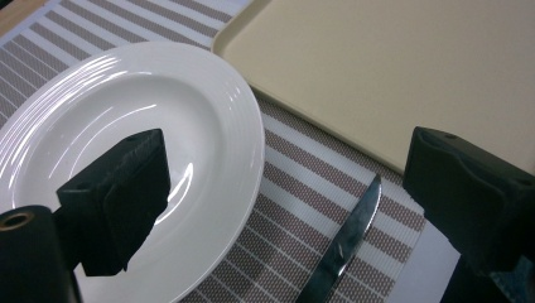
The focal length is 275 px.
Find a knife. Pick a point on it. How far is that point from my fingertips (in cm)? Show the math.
Where the fingertips would meet: at (279, 139), depth ~ 10.8 cm
Knife: at (343, 243), depth ~ 17.2 cm
Forward = object depth - fingertip depth = 17.2 - 10.8 = 6.4 cm
Right of the fingertips ~ 4.3 cm
Down from the fingertips ~ 6.2 cm
Straight-line distance = sqrt(forward**2 + right**2 + down**2) = sqrt(6.4**2 + 4.3**2 + 6.2**2) = 9.9 cm
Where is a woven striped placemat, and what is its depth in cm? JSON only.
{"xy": [303, 190], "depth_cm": 19.3}
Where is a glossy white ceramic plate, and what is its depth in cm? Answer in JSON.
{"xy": [125, 112], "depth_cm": 22.9}
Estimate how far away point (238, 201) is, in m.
0.17
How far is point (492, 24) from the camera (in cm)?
23.2
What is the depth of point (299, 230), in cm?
18.1
